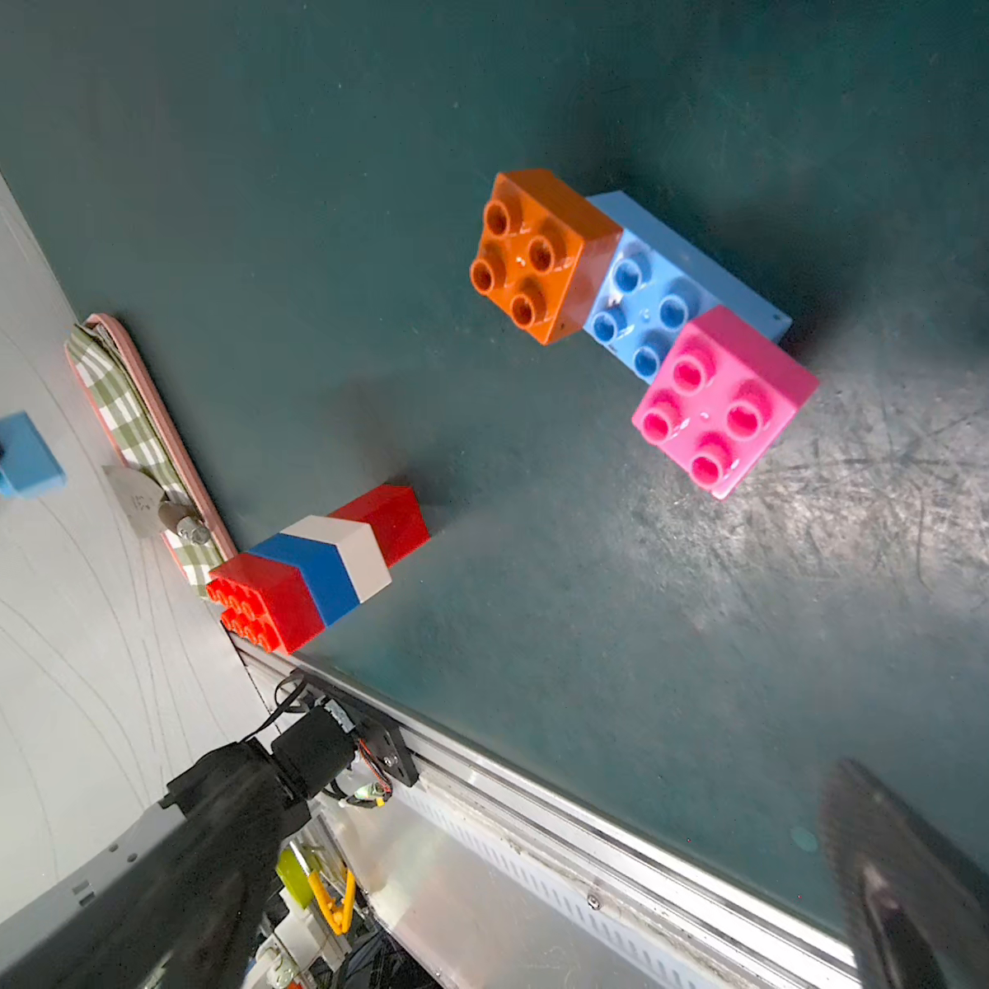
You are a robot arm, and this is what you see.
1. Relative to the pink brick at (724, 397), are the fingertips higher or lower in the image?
lower
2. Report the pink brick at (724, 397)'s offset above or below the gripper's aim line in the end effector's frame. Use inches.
up: 1.8
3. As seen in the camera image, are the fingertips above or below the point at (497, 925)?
above
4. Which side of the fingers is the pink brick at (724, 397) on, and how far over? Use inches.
right: 1.8
